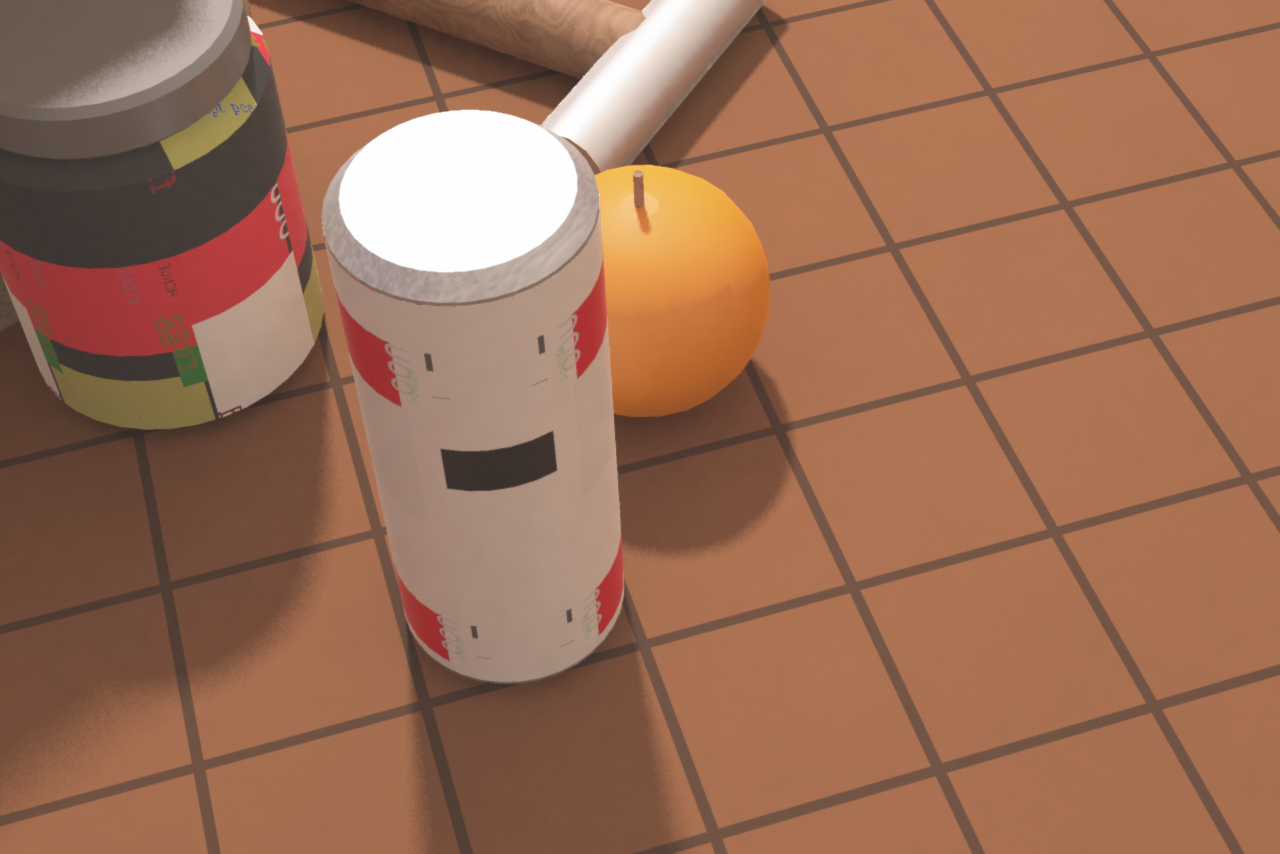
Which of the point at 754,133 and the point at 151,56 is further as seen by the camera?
the point at 754,133

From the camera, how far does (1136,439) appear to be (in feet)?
1.62

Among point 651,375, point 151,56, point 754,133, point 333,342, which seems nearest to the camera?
point 151,56

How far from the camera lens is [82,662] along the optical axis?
1.509 feet

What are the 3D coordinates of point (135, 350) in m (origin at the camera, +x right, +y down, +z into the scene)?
(-0.124, -0.019, 0.477)

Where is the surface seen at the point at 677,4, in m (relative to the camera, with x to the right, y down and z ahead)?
(0.011, -0.126, 0.575)

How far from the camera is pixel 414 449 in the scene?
388 mm

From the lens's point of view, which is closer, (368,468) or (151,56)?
(151,56)

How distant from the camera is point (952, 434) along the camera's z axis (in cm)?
49.8

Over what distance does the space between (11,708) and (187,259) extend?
113mm

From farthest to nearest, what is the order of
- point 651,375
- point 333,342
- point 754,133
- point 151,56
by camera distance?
point 754,133 > point 333,342 > point 651,375 > point 151,56

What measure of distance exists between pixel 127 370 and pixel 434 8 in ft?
0.57

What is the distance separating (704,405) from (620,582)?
0.234ft

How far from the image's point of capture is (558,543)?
1.357ft

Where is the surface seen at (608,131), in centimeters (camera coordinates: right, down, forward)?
(-0.9, -8.3, 54.4)

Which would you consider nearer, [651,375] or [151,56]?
[151,56]

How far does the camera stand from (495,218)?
14.18 inches

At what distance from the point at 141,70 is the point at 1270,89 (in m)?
0.34

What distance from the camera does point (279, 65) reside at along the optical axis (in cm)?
60.4

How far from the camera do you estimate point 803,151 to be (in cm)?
57.0

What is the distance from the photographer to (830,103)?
23.00 inches

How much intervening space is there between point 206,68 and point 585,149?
0.13m

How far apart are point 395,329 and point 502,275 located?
0.02 meters
